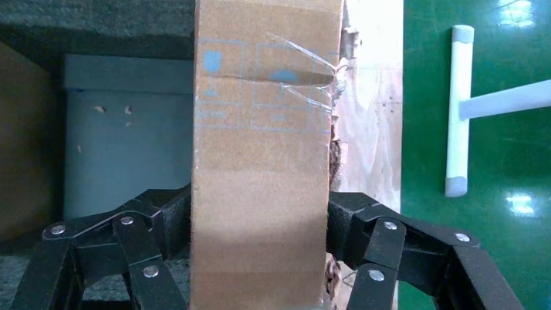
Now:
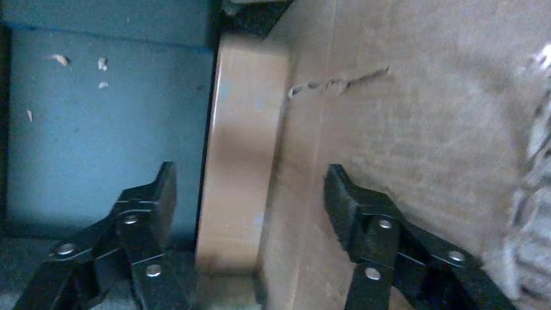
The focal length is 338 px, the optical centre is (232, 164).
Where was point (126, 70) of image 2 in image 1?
[143, 113]
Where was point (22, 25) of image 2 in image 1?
[74, 89]
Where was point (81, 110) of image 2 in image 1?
[114, 142]
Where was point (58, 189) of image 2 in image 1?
[99, 199]
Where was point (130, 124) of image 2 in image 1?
[148, 149]
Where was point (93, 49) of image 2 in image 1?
[121, 101]
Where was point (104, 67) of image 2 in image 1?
[129, 112]
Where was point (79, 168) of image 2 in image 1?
[113, 183]
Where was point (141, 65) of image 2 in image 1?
[154, 108]
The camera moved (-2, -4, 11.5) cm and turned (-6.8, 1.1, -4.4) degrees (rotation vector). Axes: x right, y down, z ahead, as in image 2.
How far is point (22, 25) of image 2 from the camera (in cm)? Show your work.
Match in image 1: (74, 89)
Lens distortion: small
Without the rotation = (74, 89) rotated by (6.8, -1.1, 4.4) degrees = (68, 32)
Disparity in x = 68 - 22 = 46 px
Pixels from centre = 68 - 232 = -164 px
Depth = (focal length × move right - pixels from centre × move ahead) / disparity = (338 × (-2) - (-164) × 11.5) / 46 = (-676 - (-1886)) / 46 = 1210 / 46 = 26.3 cm
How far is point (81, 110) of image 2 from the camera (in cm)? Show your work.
Match in image 1: (114, 142)
Lens distortion: small
Without the rotation = (114, 142) rotated by (6.8, -1.1, 4.4) degrees = (108, 91)
Disparity in x = 108 - 81 = 27 px
Pixels from centre = 108 - 232 = -124 px
Depth = (focal length × move right - pixels from centre × move ahead) / disparity = (338 × (-2) - (-124) × 11.5) / 27 = (-676 - (-1426)) / 27 = 750 / 27 = 27.8 cm
